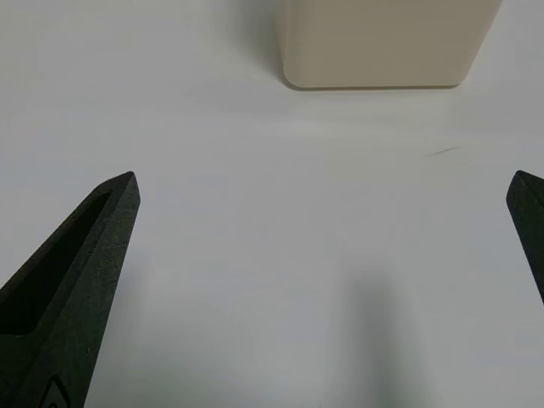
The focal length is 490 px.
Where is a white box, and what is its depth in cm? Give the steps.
Pixel: (396, 11)
Edge pixels: (283, 13), (496, 13)
Apparent span = 496 - 283 = 213 px
Physical span ≈ 10.8 cm
Distance = focal length * physical span / apparent span = 490 * 10.8 / 213 = 24.8 cm
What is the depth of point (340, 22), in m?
0.24
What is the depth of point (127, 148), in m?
0.24
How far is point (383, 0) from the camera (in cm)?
23.2
